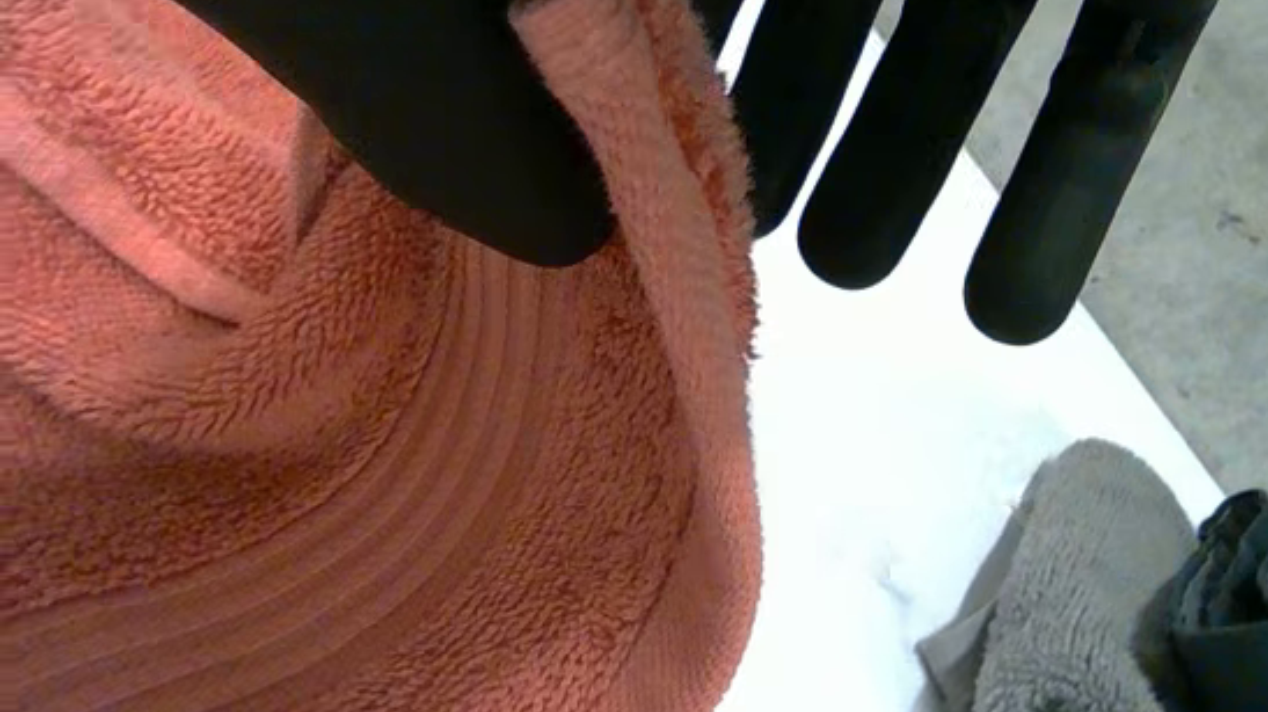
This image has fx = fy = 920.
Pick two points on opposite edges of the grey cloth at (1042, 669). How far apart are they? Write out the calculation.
True size ≈ 7.0 cm
Edge pixels: (933, 682), (1166, 655)
Apparent size = sqrt((1166 - 933)^2 + (682 - 655)^2) = 235 px
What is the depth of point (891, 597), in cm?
30.6
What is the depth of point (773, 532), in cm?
28.6
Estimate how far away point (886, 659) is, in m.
0.287
